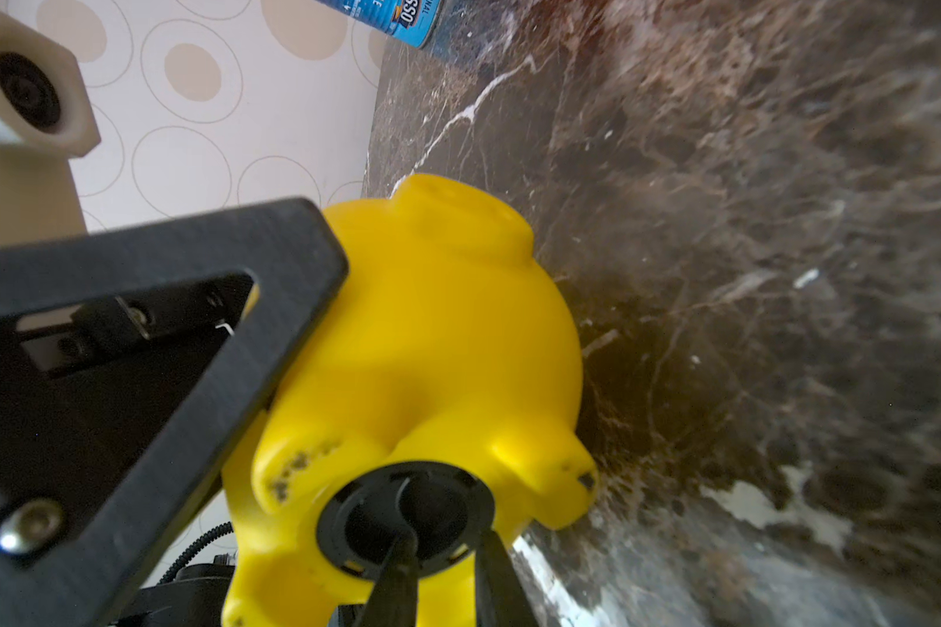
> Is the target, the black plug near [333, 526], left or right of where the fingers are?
Left.
